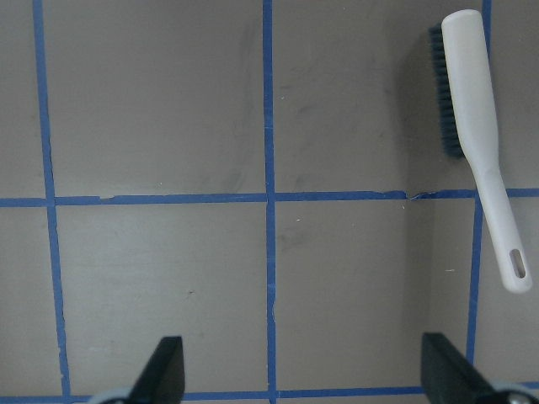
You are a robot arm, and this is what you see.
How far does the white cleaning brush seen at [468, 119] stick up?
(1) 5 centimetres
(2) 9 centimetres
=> 2
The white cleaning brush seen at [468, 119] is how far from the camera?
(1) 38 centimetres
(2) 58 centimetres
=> 1
